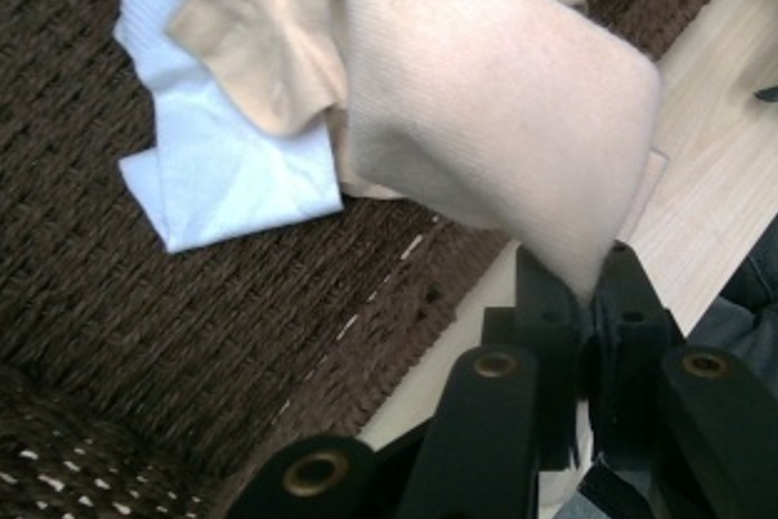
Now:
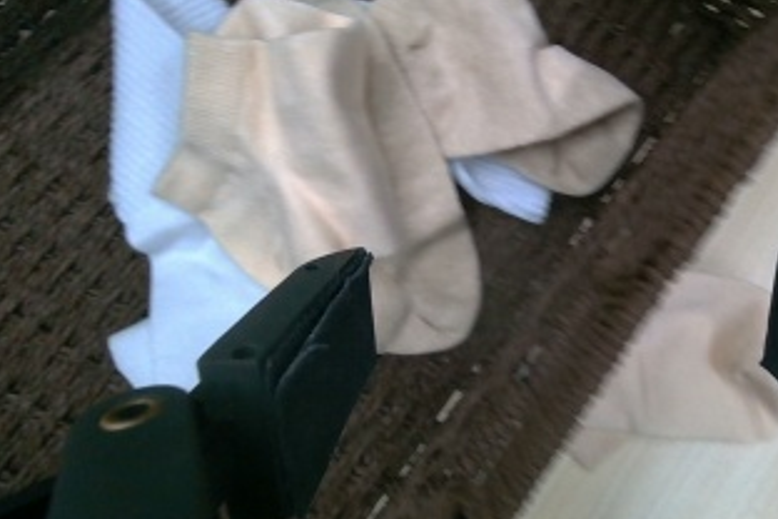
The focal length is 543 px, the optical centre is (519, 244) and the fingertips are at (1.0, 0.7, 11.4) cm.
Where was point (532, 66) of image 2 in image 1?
out of view
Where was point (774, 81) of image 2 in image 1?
out of view
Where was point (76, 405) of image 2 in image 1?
[84, 220]
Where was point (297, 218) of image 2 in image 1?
[302, 65]
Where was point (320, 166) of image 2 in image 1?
[324, 22]
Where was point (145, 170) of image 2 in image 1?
[155, 11]
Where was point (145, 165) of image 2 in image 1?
[156, 6]
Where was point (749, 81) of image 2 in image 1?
out of view
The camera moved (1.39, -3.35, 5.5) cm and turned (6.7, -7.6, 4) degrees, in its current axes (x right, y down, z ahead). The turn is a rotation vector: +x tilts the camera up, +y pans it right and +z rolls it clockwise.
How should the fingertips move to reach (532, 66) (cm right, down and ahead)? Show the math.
In image 1: out of view, so can't triangulate
Estimated depth: about 21.8 cm
Right of the camera = (x - centre x) * depth / focal length = (532 - 519) * 21.8 / 543 = 0.5 cm
Down from the camera = (y - centre y) * depth / focal length = (66 - 244) * 21.8 / 543 = -7.1 cm
From the fingertips = (right, down, depth) - fingertips = (0.5, -7.1, 21.8) - (1.0, 0.7, 11.4) = (-0.5, -7.8, 10.4) cm
Is that point where the fingertips would close? no
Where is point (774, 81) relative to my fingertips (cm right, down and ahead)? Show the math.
In image 1: out of view, so can't triangulate
Estimated depth: about 16.0 cm
Right of the camera = (x - centre x) * depth / focal length = (774 - 519) * 16.0 / 543 = 7.5 cm
Down from the camera = (y - centre y) * depth / focal length = (81 - 244) * 16.0 / 543 = -4.8 cm
From the fingertips = (right, down, depth) - fingertips = (7.5, -4.8, 16.0) - (1.0, 0.7, 11.4) = (6.5, -5.5, 4.6) cm
Is that point where the fingertips would close? no
